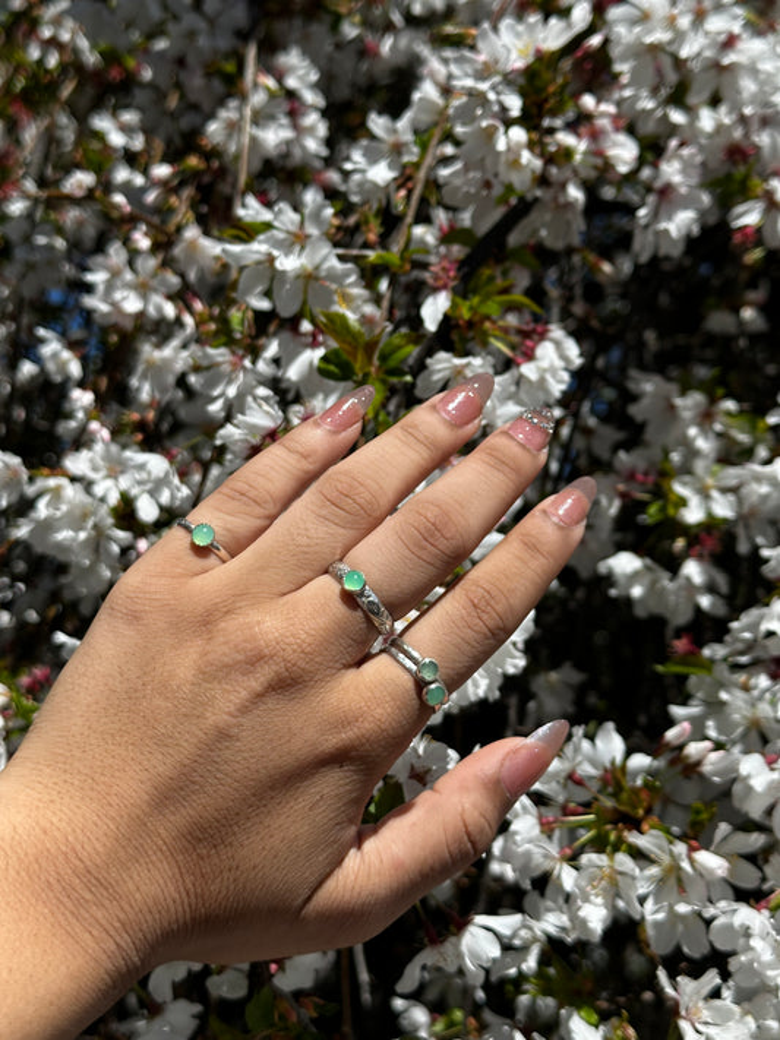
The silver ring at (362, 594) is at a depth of 12.2 inches.
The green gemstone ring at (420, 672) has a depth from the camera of 12.2 inches.
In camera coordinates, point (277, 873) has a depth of 11.6 inches.
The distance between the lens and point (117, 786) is 11.5 inches.
